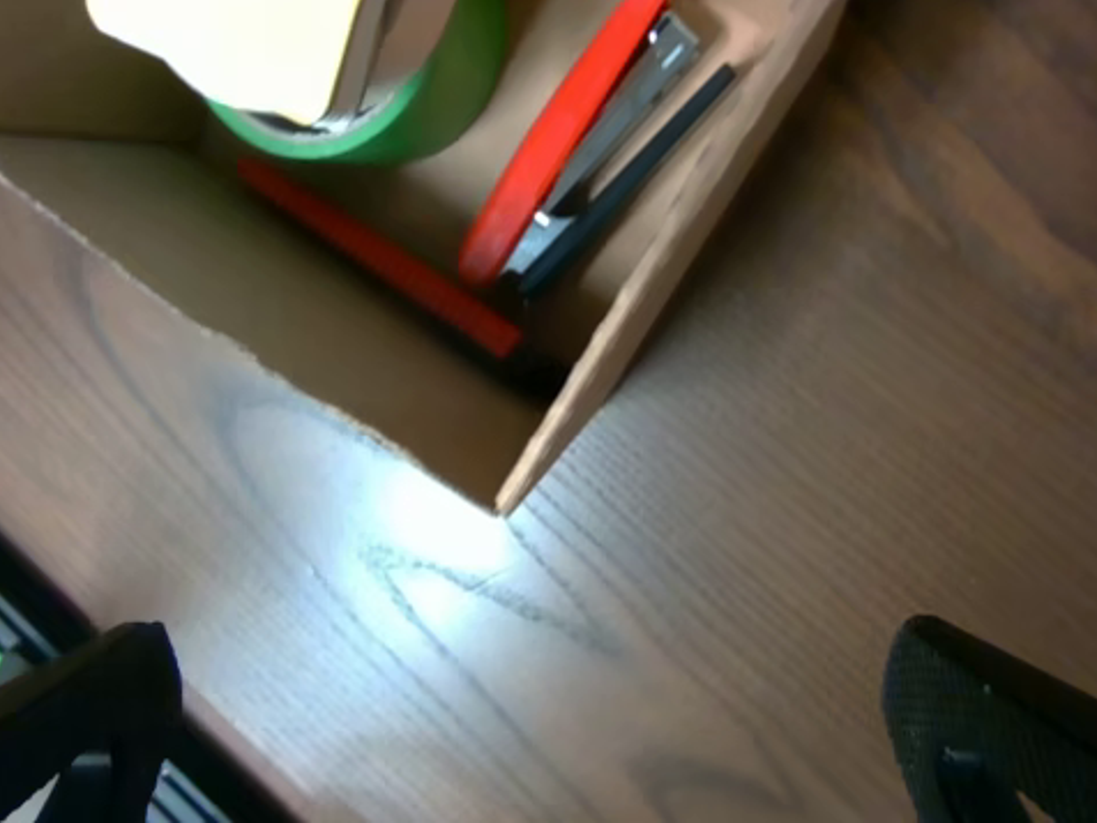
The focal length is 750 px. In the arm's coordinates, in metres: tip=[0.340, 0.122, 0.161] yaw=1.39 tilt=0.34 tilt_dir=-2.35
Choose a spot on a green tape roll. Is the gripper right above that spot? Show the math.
Green tape roll: at (427, 116)
Where the gripper would land: (672, 392)
Gap right in the picture ≈ -0.073 m
Gap up in the picture ≈ 0.087 m
Picture right, in the arm's axes = (cos(yaw), sin(yaw)) = (cos(1.39), sin(1.39)) = (0.180, 0.984)
Picture up, in the arm's axes = (-sin(yaw), cos(yaw)) = (-0.984, 0.180)
Move = gap right × picture right + gap up × picture up = -0.073 × (0.180, 0.984) + 0.087 × (-0.984, 0.180) = (-0.099, -0.056) m
Goal = tip + move = (0.340, 0.122) + (-0.099, -0.056) = (0.241, 0.066) m
Distance to move = √((-0.099)² + (-0.056)²) = 0.114 m
Lined up (within 0.02 m)? 0.114 ≥ 0.02, so no
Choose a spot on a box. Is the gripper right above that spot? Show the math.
Box: at (63, 109)
Where the gripper would land: (672, 392)
Gap right in the picture ≈ -0.183 m
Gap up in the picture ≈ 0.092 m
Picture right, in the arm's axes = (cos(yaw), sin(yaw)) = (cos(1.39), sin(1.39)) = (0.180, 0.984)
Picture up, in the arm's axes = (-sin(yaw), cos(yaw)) = (-0.984, 0.180)
Move = gap right × picture right + gap up × picture up = -0.183 × (0.180, 0.984) + 0.092 × (-0.984, 0.180) = (-0.123, -0.164) m
Goal = tip + move = (0.340, 0.122) + (-0.123, -0.164) = (0.217, -0.042) m
Distance to move = √((-0.123)² + (-0.164)²) = 0.205 m
Lined up (within 0.02 m)? 0.205 ≥ 0.02, so no
